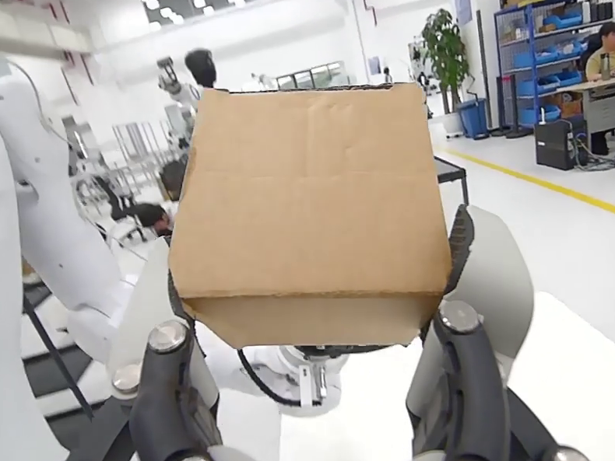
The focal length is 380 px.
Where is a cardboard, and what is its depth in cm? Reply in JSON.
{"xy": [310, 233], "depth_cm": 10.2}
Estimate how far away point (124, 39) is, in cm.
578.1
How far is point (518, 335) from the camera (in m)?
0.08
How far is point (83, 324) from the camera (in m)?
0.48
